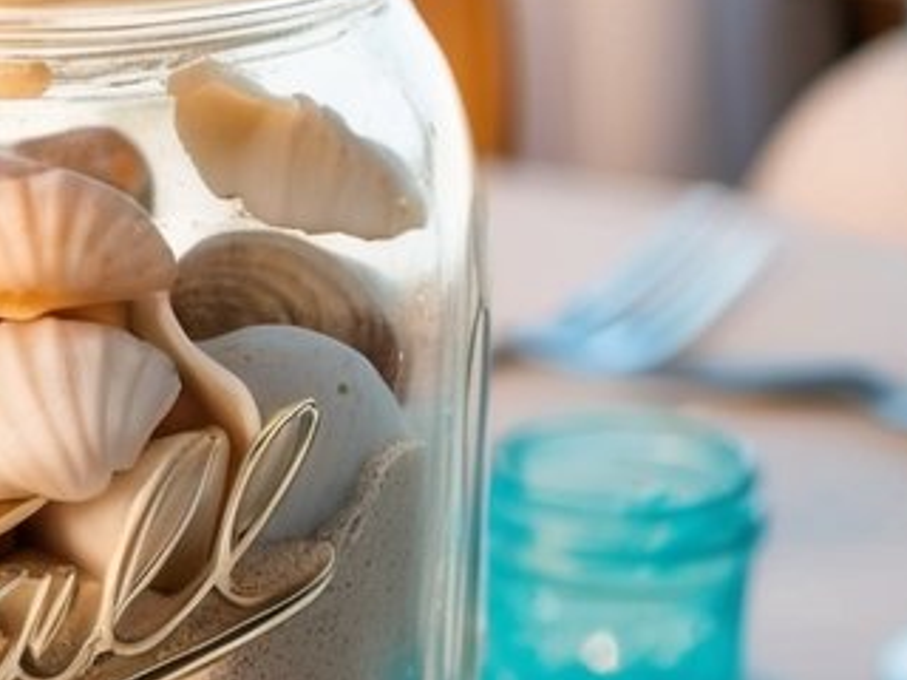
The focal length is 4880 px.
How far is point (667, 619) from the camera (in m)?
0.57
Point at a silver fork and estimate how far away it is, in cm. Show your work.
Pixel: (656, 293)
Endpoints: (505, 358), (766, 219)
Apparent size = sqrt((766 - 505)**2 + (358 - 219)**2) = 296 px
Physical size ~ 4.5 cm
Distance = focal length * physical size / apparent size = 4880 * 4.5 / 296 = 74.2 cm
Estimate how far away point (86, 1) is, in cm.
44.7
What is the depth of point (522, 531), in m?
0.58
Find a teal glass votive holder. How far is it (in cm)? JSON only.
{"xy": [619, 602], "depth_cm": 57.0}
